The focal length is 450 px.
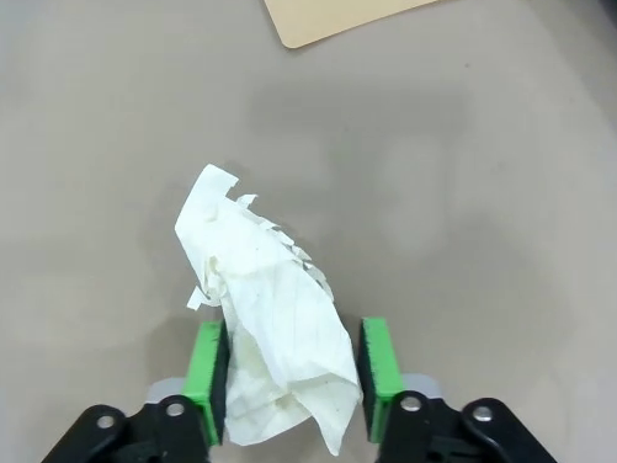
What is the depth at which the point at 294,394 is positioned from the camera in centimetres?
12.4

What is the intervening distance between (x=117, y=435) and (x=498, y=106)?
0.160 meters

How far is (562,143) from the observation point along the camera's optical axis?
151 millimetres

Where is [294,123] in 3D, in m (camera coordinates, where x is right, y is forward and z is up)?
(-0.005, 0.158, 0.039)

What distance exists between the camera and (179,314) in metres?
0.166

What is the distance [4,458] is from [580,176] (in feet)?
1.010

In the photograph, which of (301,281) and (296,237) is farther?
(296,237)

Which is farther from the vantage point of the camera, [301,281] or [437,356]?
[437,356]

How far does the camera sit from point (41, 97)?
0.544 ft

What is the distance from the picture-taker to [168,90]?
6.34 inches

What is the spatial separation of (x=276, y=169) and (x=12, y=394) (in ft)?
0.556

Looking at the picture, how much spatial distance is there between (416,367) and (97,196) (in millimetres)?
141

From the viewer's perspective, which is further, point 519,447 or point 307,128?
point 307,128

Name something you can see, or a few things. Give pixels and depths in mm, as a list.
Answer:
- crumpled paper (266,286): 125 mm

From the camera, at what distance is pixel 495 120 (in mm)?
152

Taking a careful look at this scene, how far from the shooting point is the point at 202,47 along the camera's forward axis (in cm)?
15.9

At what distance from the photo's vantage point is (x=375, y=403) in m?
0.107

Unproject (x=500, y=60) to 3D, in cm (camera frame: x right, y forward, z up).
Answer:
(7.3, 15.1, 6.4)
